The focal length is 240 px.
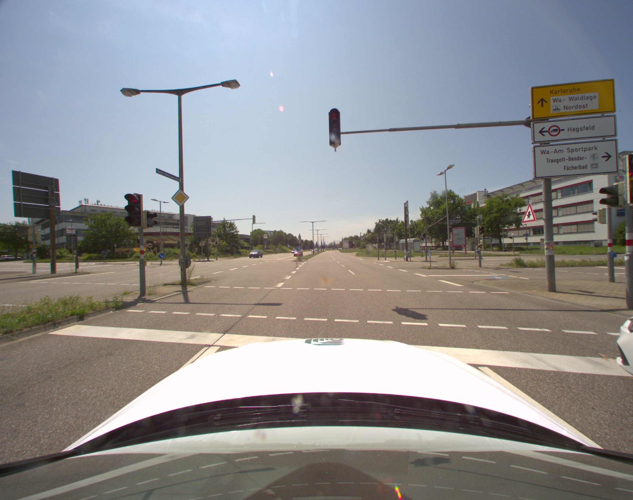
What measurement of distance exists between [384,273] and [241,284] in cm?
820

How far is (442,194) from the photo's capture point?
198 ft

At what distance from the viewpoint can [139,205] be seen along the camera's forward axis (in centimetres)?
825

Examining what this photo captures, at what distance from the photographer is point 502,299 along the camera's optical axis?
6773mm

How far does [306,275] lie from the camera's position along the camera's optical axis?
553 inches

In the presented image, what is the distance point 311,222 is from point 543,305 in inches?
2337

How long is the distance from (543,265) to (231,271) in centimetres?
2142

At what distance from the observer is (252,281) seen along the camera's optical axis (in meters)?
11.8

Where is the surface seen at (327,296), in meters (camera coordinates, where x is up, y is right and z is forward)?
(-1.52, 0.20, 7.56)

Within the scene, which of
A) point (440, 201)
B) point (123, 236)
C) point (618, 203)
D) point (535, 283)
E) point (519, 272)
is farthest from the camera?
point (440, 201)

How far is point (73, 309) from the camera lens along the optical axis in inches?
213

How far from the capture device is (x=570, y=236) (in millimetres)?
41181

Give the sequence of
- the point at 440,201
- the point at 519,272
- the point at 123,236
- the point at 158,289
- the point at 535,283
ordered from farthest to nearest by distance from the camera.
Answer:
the point at 440,201 > the point at 123,236 > the point at 519,272 > the point at 535,283 > the point at 158,289

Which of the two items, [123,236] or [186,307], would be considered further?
[123,236]

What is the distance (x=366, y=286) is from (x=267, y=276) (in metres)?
6.30

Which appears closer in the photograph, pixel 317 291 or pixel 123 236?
pixel 317 291

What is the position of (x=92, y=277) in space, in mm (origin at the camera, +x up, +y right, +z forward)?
(-1711, -13519, 14042)

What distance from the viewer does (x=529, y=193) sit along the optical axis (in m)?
48.4

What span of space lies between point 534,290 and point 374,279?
5.91m

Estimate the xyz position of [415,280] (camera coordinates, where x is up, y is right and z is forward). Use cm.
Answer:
(-148, 440, 1106)

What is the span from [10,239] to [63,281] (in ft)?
265

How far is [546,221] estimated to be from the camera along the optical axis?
148 feet

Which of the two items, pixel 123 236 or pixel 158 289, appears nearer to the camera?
pixel 158 289
